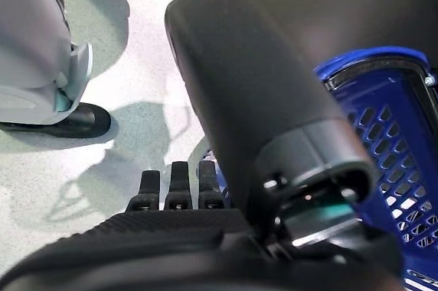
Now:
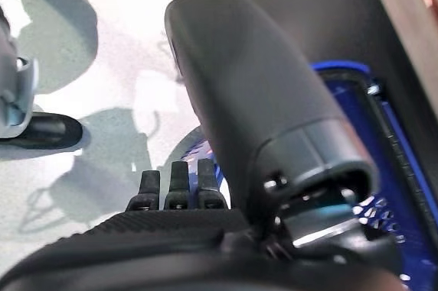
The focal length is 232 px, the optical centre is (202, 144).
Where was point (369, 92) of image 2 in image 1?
[426, 82]
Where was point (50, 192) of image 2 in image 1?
[78, 181]
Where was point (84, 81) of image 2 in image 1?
[114, 71]
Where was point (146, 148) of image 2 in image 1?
[171, 141]
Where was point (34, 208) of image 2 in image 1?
[62, 197]
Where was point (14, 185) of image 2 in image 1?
[44, 172]
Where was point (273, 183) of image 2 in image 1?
on the gripper
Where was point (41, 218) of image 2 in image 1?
[69, 207]
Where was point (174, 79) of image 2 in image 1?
hidden
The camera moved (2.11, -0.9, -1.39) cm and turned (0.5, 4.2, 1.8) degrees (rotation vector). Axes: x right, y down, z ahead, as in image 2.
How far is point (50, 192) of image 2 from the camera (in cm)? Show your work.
Match in image 1: (78, 181)
Lens distortion: small
Without the rotation = (78, 181) rotated by (-0.5, -4.2, -1.8) degrees = (56, 189)
Parallax in x = 56 - 50 = 6 px, too small to triangulate
Estimated depth: about 42.3 cm
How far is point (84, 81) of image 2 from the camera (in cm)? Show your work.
Match in image 1: (114, 71)
Lens distortion: small
Without the rotation = (114, 71) rotated by (-0.5, -4.2, -1.8) degrees = (92, 74)
Parallax in x = 92 - 84 = 8 px, too small to triangulate
Estimated depth: about 45.6 cm
